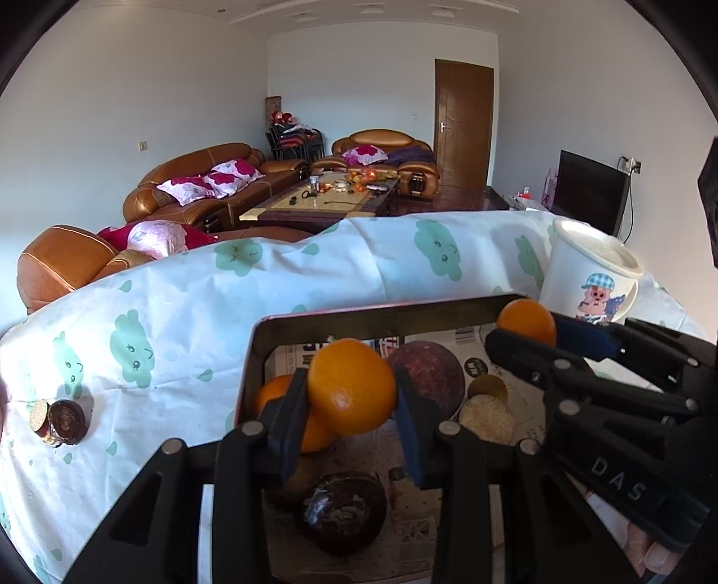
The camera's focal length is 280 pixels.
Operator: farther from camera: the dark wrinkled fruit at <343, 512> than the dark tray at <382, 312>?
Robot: nope
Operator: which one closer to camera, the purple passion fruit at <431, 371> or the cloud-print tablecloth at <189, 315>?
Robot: the purple passion fruit
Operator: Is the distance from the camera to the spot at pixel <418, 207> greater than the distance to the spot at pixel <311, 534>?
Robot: yep
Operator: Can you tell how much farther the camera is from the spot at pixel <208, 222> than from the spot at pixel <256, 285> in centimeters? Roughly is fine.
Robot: around 157 centimeters
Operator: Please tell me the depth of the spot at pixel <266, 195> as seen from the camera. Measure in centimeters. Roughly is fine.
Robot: around 243 centimeters
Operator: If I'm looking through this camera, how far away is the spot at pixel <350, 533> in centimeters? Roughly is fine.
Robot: around 9 centimeters
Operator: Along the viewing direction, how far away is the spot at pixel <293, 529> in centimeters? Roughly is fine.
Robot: around 10 centimeters
